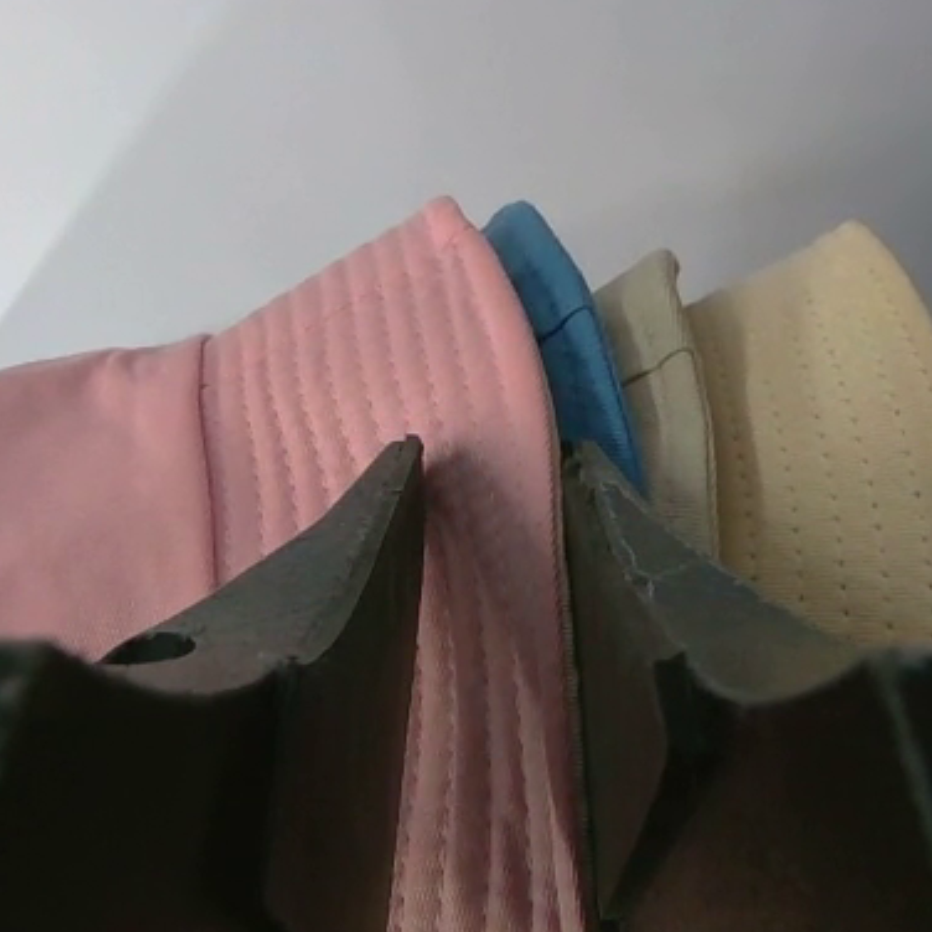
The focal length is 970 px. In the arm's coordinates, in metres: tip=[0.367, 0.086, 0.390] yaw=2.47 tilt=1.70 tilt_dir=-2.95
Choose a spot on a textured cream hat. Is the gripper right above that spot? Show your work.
Textured cream hat: at (863, 516)
Going straight down, the gripper lands at: (707, 515)
Offset right in the picture ~ 0.004 m
Offset up in the picture ~ 0.002 m
Picture right, in the arm's axes = (cos(yaw), sin(yaw)) = (cos(2.47), sin(2.47)) = (-0.783, 0.622)
Picture up, in the arm's axes = (-sin(yaw), cos(yaw)) = (-0.622, -0.783)
Move = offset right * picture right + offset up * picture up = 0.004 * (-0.783, 0.622) + 0.002 * (-0.622, -0.783) = (-0.004, 0.001) m
New position = tip + move = (0.367, 0.086) + (-0.004, 0.001) = (0.363, 0.087) m
Distance to move = sqrt((-0.004)**2 + 0.001**2) = 0.004 m
Lined up (within 0.02 m)? 0.004 < 0.02, so yes
